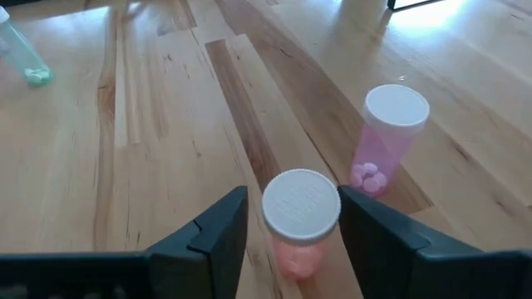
Input: Placing cropped thumbnails of the light pink medicine bottle at (396, 109) and the white cap at (300, 196) side by side in their original left-to-right order, which would be at the right end, the white cap at (300, 196) or the light pink medicine bottle at (396, 109)?
[a] the light pink medicine bottle
[b] the white cap
Output: [a]
Input: For someone standing across from the camera and looking straight back at it, is the white cap at (300, 196) to the left or right of the light pink medicine bottle at (396, 109)?
[a] right
[b] left
Output: [a]
